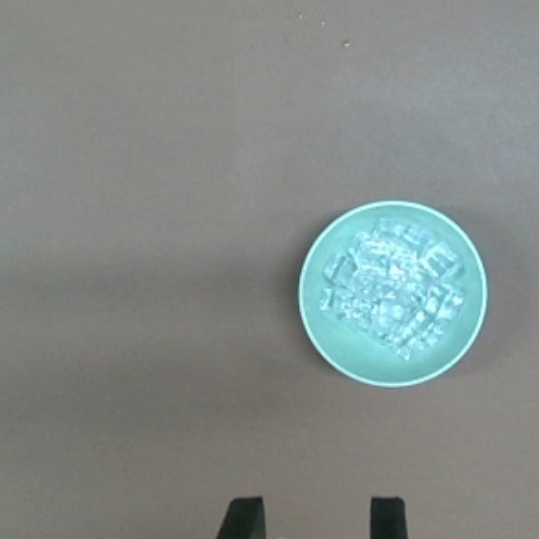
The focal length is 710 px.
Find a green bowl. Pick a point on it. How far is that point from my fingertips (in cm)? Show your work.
Where the fingertips would meet: pixel (315, 536), depth ~ 16.4 cm
Green bowl: pixel (360, 357), depth ~ 53.7 cm
Forward = object depth - fingertip depth = 53.7 - 16.4 = 37.3 cm
Right of the fingertips ~ 1.0 cm
Down from the fingertips ~ 0.0 cm
Distance = sqrt(forward**2 + right**2 + down**2) = sqrt(37.3**2 + 1.0**2 + 0.0**2) = 37.3 cm
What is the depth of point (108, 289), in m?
0.561
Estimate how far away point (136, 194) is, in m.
0.550
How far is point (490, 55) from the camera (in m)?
0.534
